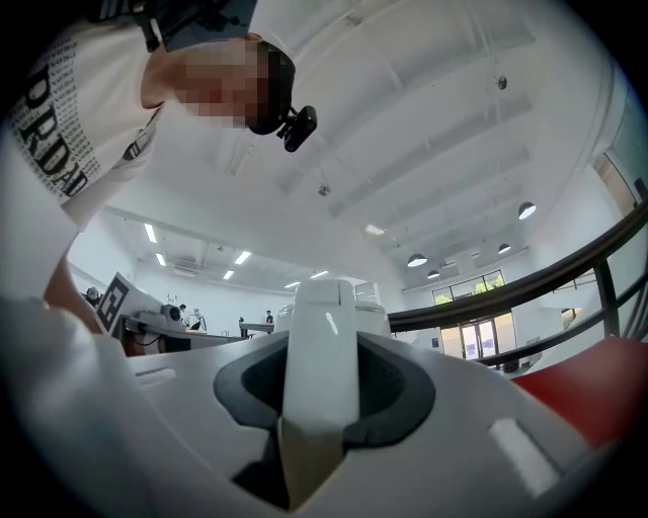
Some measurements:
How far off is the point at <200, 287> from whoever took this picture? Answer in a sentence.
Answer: The depth is 5.71 m.
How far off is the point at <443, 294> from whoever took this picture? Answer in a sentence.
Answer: The depth is 6.50 m.
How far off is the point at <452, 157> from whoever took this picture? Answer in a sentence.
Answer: The depth is 2.49 m.
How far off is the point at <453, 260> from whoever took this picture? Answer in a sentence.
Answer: The depth is 5.24 m.
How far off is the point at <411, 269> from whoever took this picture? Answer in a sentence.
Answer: The depth is 7.20 m.
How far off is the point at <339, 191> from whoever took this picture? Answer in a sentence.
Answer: The depth is 3.61 m.
